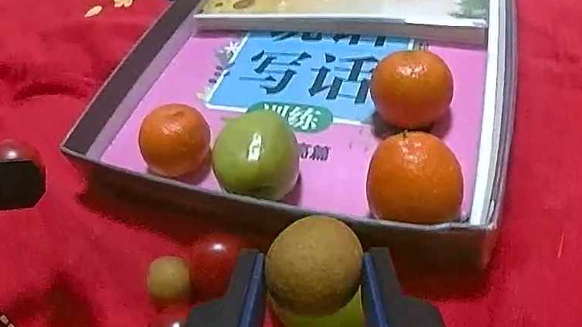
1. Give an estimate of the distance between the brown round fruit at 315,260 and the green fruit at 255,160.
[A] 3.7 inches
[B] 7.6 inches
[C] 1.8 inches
[A] 3.7 inches
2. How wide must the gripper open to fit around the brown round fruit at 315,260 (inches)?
1.0 inches.
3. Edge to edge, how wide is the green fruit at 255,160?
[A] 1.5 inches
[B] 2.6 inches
[A] 1.5 inches
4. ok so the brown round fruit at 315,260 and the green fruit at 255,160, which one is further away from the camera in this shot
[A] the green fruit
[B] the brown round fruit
[A] the green fruit
